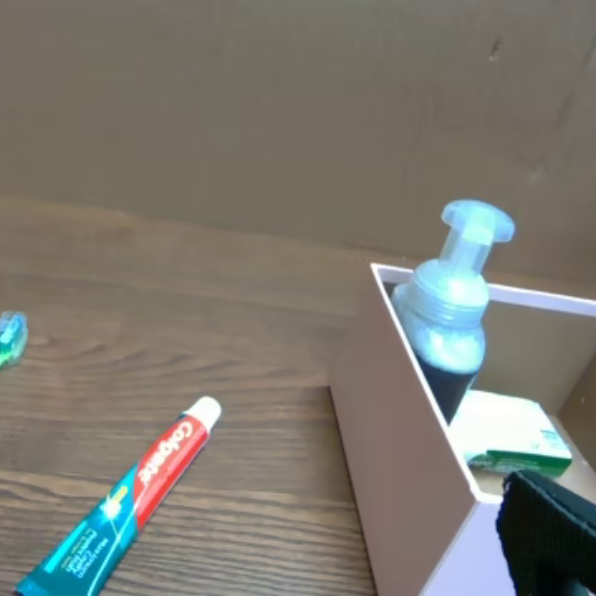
Q1. how far left right up down to get on the toothpaste near (124, 495)
Tell me briefly.
A1. Move 0.058 m to the left and 0.134 m down.

Q2. what's the forward distance to the toothpaste near (124, 495) from the fingertips along the gripper's axis
Tell me briefly.
A2. Approximately 0.127 m.

